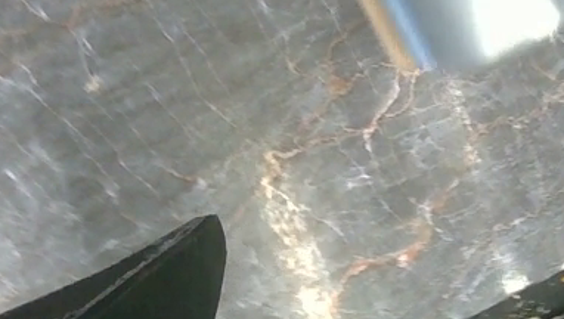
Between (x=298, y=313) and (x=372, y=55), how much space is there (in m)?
0.129

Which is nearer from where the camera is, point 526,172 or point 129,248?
point 129,248

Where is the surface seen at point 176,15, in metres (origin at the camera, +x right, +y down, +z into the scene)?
(-0.044, -0.062, 0.290)

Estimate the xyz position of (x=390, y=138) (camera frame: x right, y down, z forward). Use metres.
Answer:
(0.055, -0.011, 0.317)

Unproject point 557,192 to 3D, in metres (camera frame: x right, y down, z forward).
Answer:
(0.158, 0.019, 0.347)

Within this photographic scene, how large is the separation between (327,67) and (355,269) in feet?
0.323

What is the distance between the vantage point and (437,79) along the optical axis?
0.327m

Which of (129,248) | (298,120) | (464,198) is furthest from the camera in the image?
(464,198)

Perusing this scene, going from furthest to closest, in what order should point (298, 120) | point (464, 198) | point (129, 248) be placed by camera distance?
1. point (464, 198)
2. point (298, 120)
3. point (129, 248)

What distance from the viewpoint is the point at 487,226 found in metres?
0.332

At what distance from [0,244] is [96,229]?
33mm

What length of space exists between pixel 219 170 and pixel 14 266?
0.085 meters

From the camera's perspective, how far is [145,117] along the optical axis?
0.285 meters

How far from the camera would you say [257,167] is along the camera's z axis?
0.297 m

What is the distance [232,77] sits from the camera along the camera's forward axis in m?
0.296

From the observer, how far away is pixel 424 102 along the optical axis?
32.4cm

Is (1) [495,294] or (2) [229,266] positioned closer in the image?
(2) [229,266]

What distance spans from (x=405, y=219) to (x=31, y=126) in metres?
0.169

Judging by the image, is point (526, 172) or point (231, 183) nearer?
point (231, 183)

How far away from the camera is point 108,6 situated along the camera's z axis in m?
0.283

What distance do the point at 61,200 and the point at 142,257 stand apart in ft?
0.534

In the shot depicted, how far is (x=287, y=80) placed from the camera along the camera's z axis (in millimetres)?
303

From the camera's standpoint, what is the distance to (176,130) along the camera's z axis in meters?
0.288
